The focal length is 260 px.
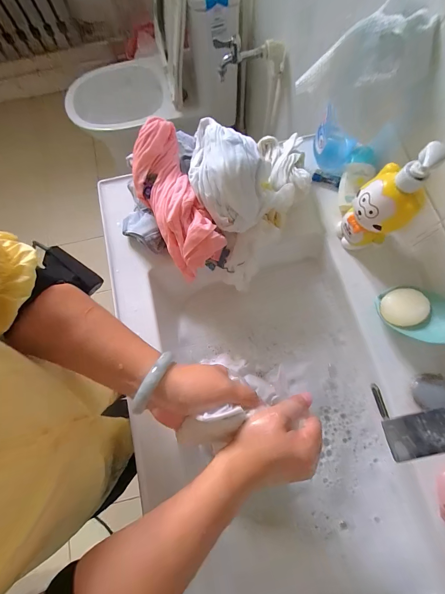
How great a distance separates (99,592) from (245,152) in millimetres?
477

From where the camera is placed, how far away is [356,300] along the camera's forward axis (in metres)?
0.46

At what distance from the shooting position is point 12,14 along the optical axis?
0.96 metres

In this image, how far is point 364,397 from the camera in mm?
455

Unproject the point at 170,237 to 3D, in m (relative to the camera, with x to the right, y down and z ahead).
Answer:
(-0.078, -0.089, 0.393)

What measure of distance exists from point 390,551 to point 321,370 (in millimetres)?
274

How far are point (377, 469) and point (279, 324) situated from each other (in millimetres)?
279

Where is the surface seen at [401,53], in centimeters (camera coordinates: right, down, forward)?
(22.6, -30.8, 33.3)

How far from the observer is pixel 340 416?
0.45m

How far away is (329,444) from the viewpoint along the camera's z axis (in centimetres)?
44.1

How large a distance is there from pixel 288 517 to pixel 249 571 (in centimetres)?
9.6

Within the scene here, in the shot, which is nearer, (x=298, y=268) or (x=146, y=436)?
(x=146, y=436)

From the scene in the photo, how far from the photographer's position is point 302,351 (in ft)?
1.55

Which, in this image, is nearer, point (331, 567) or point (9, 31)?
point (331, 567)

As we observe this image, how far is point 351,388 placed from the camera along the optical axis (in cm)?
46.0

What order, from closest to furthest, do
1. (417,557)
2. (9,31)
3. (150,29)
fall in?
(417,557) → (9,31) → (150,29)

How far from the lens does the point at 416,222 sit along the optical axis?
16.07 inches

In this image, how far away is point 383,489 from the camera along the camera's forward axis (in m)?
0.42

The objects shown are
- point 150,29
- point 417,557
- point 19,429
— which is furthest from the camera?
point 150,29

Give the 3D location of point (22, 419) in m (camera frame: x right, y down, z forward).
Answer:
(-0.150, 0.091, 0.196)

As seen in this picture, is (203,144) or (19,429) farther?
(203,144)

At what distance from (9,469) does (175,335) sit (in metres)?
0.32

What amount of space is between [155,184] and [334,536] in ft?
2.00
